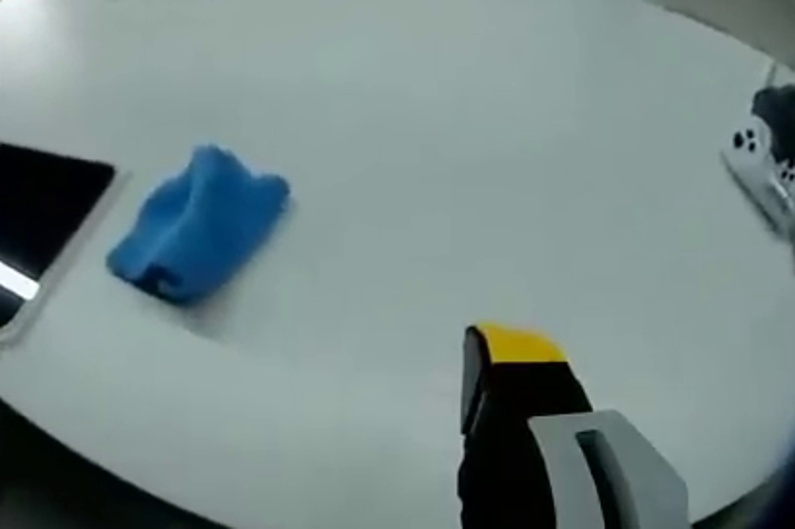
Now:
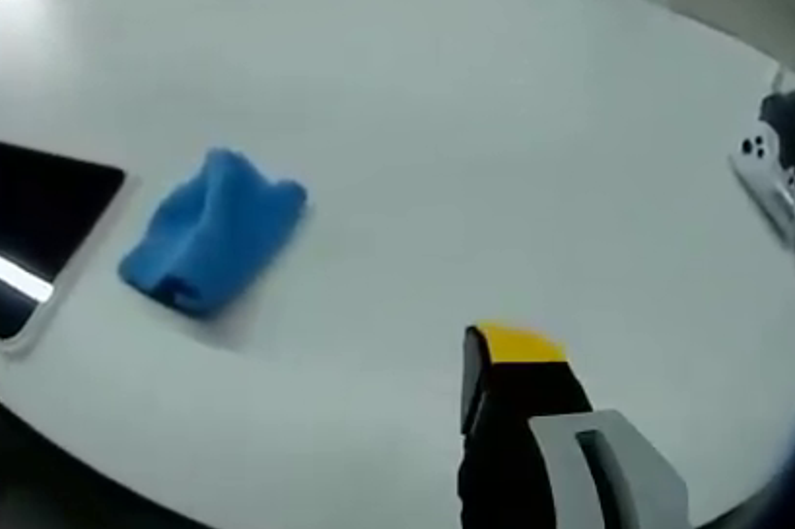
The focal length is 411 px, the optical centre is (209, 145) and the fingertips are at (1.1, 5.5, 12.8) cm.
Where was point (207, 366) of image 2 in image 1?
[194, 358]
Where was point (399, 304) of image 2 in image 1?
[383, 299]
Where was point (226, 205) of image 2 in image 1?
[210, 198]
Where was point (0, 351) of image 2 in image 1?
out of view
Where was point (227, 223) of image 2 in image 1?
[211, 216]
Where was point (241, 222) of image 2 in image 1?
[225, 215]
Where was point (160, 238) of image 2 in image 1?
[146, 230]
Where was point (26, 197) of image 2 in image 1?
[20, 195]
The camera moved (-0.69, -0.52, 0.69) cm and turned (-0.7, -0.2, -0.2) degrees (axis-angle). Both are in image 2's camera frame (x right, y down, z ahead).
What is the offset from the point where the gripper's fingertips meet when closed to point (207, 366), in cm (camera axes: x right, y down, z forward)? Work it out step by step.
Same point in image 1: (194, 358)
Lens distortion: too large to triangulate
Estimated depth ≈ 19.0 cm
Right of the camera ≈ -0.1 cm
Down from the camera ≈ 11.4 cm
From the fingertips = (right, down, depth) − fingertips = (-0.1, 11.4, 19.0) − (1.1, 5.5, 12.8) = (-1.2, 5.9, 6.2) cm
Would closing now pinch that exact spot? no
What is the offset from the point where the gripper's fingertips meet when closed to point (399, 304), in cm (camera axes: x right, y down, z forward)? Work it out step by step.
Same point in image 1: (383, 299)
Lens distortion: too large to triangulate
Estimated depth ≈ 19.4 cm
Right of the camera ≈ 10.3 cm
Down from the camera ≈ 8.6 cm
From the fingertips = (right, down, depth) − fingertips = (10.3, 8.6, 19.4) − (1.1, 5.5, 12.8) = (9.2, 3.1, 6.6) cm
Would closing now pinch that exact spot? no
